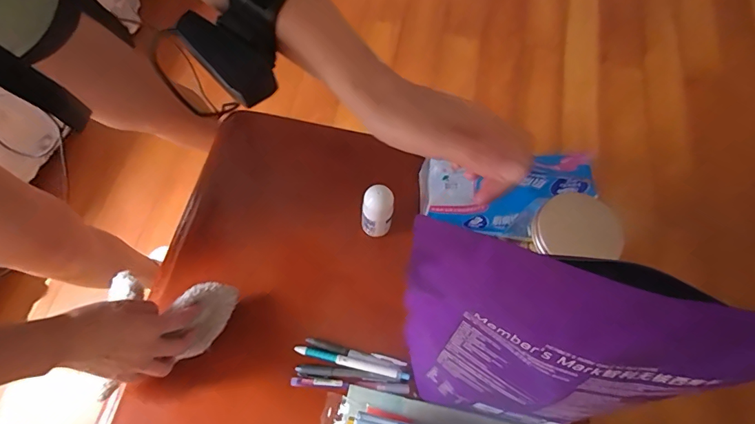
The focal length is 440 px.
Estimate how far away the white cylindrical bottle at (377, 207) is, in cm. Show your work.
Opposite edges: (378, 184), (376, 237)
True size across the view ≈ 6.9 cm
Size in the image = √((378 − 376)² + (237 − 184)²) = 53 px
Depth = focal length × true size / size in the image = 440 × 6.9 / 53 = 57.3 cm
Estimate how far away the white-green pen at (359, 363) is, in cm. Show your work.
Opposite edges: (293, 348), (410, 376)
True size across the view ≈ 14.5 cm
Size in the image = √((410 − 293)² + (376 − 348)²) = 120 px
Depth = focal length × true size / size in the image = 440 × 14.5 / 120 = 53.2 cm
